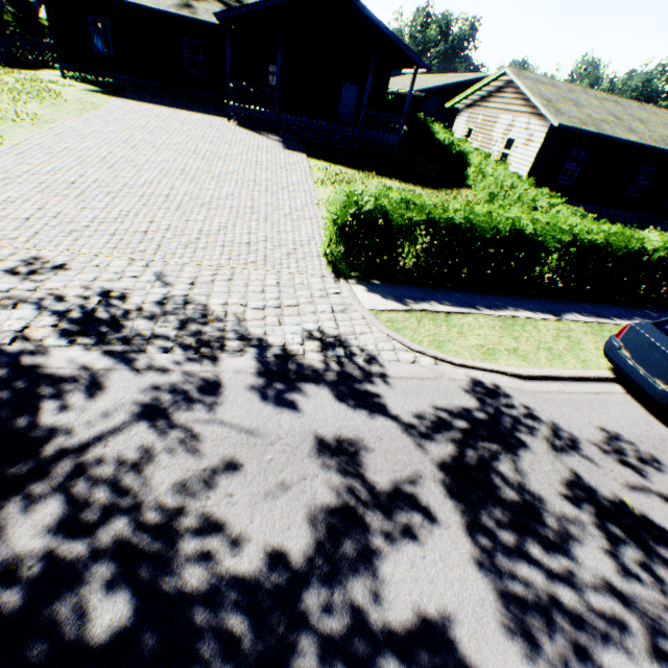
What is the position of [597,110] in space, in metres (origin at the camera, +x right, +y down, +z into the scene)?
(14.63, -12.43, 18.55)

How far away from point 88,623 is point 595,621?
4.67 meters

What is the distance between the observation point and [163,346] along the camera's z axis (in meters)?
5.34

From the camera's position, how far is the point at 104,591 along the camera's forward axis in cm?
285

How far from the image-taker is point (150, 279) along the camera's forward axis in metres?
6.83

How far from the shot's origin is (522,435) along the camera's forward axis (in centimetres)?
521

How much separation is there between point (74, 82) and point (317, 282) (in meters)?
22.7

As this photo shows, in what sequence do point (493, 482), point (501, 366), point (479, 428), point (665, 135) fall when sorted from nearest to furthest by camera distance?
1. point (493, 482)
2. point (479, 428)
3. point (501, 366)
4. point (665, 135)

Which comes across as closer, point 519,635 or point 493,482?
point 519,635

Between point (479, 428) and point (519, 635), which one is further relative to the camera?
point (479, 428)

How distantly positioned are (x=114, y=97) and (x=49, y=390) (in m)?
20.8

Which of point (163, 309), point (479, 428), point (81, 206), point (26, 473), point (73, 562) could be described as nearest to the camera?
point (73, 562)

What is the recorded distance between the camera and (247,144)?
53.0 feet

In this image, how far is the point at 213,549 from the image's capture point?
3236 millimetres

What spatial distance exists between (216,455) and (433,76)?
44292 mm

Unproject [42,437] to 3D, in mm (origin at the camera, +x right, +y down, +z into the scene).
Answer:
(-3333, 1187, 3816)

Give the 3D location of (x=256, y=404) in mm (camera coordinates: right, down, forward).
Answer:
(-1103, 999, 4738)

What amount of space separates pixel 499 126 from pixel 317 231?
17577mm

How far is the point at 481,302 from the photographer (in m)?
8.68

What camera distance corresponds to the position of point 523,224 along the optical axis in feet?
28.0

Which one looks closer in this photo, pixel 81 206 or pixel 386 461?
pixel 386 461

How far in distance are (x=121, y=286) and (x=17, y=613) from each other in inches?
202

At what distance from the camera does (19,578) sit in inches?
111
